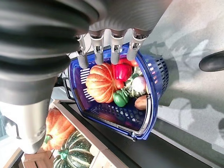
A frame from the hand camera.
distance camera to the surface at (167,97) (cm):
68.0
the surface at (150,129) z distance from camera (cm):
35.9
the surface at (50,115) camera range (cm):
60.2
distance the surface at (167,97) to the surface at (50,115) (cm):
69.0
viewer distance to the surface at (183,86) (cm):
60.8
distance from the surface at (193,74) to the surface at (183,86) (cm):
8.0
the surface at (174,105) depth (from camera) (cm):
66.9
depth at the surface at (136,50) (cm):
16.1
